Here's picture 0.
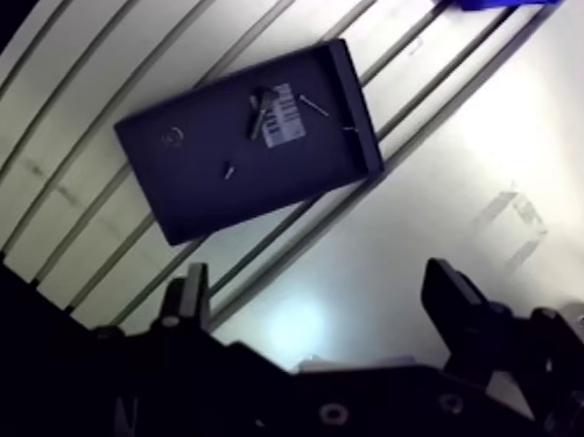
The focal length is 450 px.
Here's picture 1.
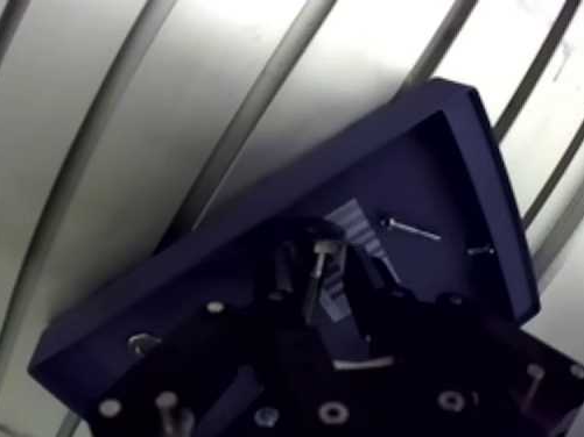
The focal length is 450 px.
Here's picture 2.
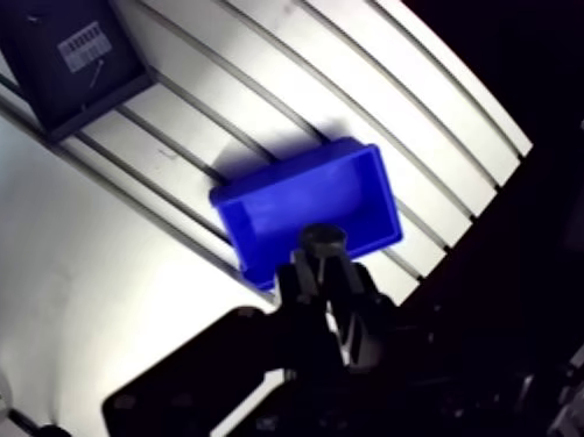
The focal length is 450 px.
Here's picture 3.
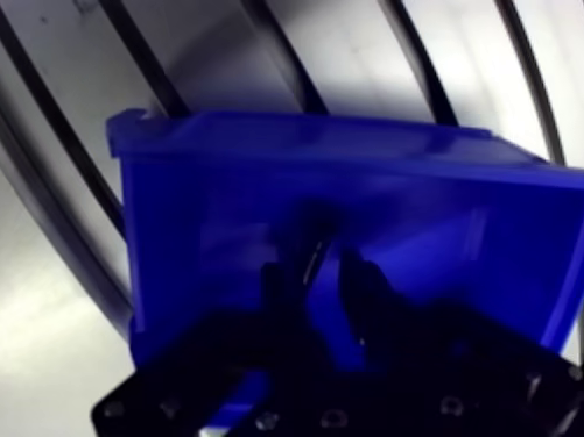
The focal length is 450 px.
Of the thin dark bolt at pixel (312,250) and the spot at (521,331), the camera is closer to the spot at (521,331).
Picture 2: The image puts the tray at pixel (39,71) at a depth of 39.7 cm.
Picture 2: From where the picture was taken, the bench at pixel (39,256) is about 45.6 cm away.
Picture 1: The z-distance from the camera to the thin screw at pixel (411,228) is 18.7 cm.
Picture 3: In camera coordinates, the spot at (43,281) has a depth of 19.4 cm.
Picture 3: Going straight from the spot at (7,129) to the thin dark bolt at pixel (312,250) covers 15.3 cm.
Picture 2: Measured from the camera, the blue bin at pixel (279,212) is 48.9 cm away.
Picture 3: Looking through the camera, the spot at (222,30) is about 16.7 cm away.
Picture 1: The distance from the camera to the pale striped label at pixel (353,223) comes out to 18.4 cm.
